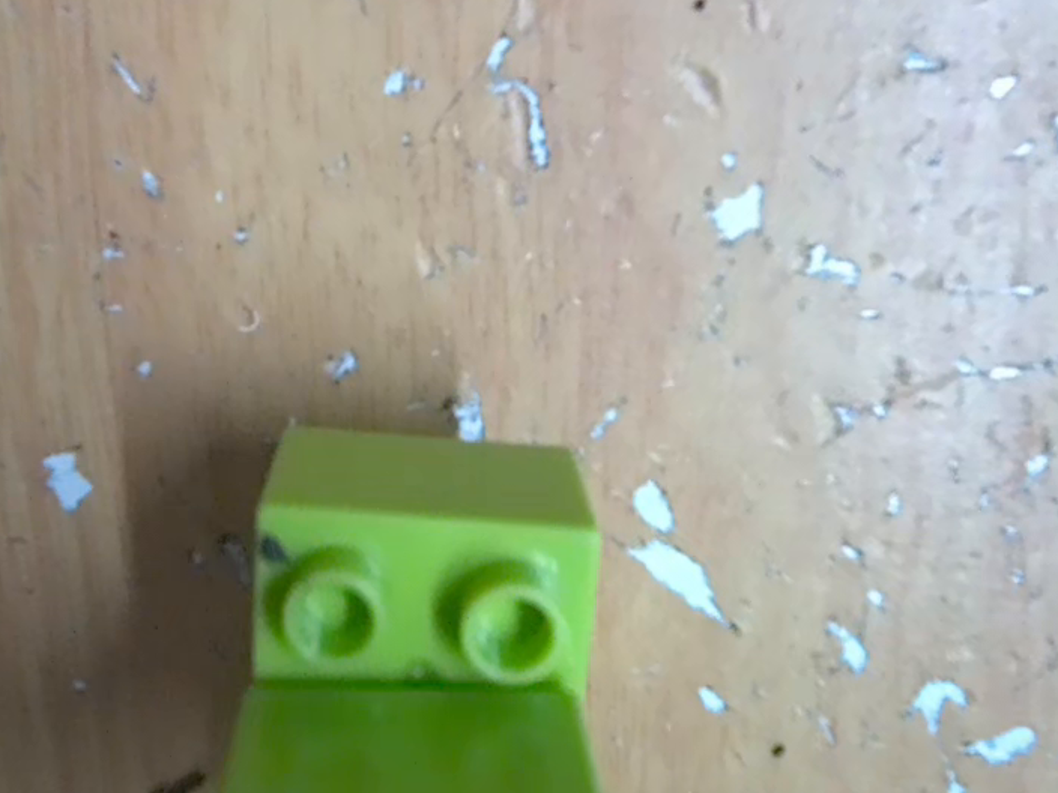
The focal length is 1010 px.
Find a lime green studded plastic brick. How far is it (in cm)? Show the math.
Position in the image: (430, 547)
Endpoints: (259, 552), (596, 568)
Size in the image = √((596 - 259)² + (568 - 552)²) = 337 px
Physical size ≈ 3.0 cm
Depth = focal length · physical size / size in the image = 1010 · 3.0 / 337 = 9.0 cm
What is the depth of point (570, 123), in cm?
11.9
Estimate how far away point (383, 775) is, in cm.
7.7
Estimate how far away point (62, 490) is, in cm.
13.1
